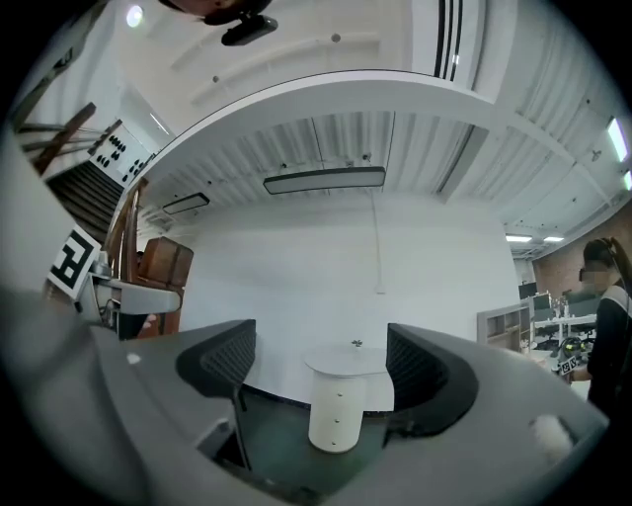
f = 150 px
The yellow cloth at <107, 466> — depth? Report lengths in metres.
I can't spot any yellow cloth.
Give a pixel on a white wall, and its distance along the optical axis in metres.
<326, 277>, 1.52 m
